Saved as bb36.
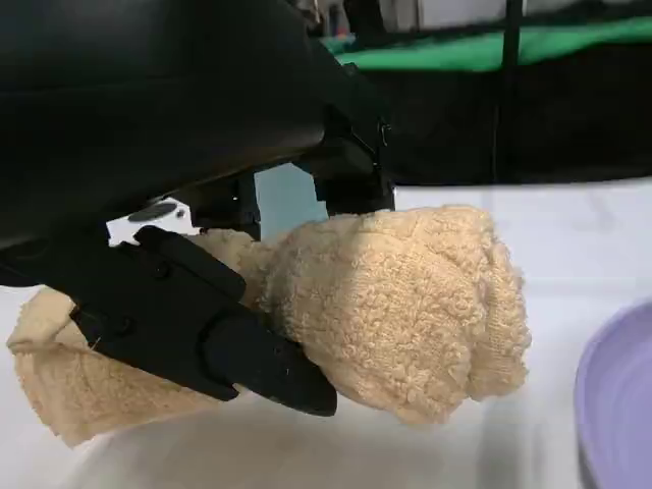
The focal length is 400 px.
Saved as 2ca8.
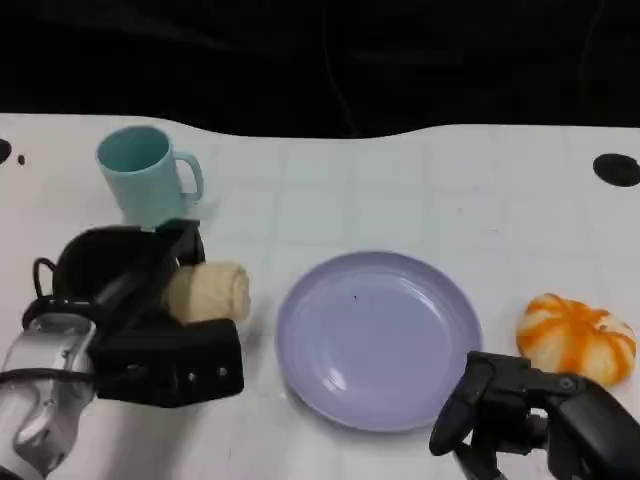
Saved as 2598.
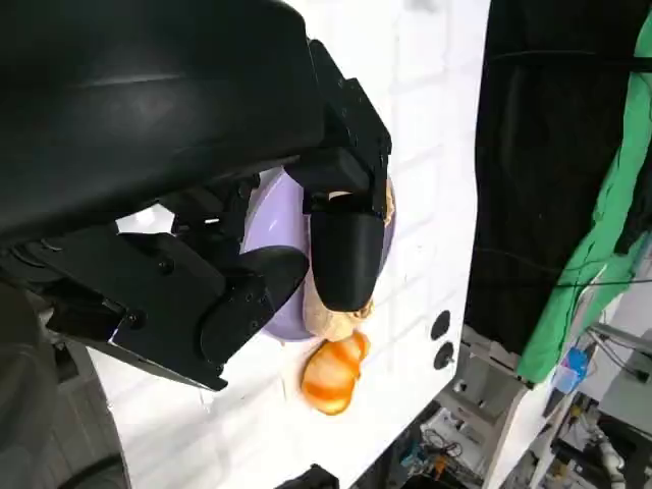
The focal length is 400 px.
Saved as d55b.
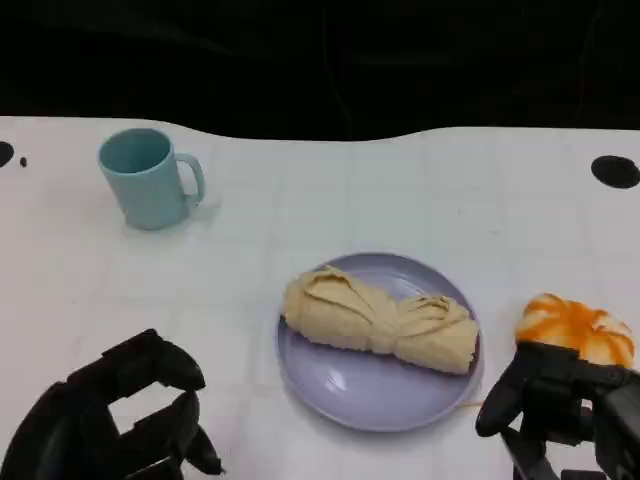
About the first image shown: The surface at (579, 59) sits 638 mm from the camera.
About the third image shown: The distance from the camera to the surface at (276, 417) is 458 mm.
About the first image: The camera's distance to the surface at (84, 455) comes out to 192 mm.
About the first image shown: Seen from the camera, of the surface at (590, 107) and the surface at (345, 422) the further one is the surface at (590, 107).
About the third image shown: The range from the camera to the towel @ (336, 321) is 386 mm.
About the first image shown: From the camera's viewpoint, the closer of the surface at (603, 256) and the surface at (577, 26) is the surface at (603, 256).
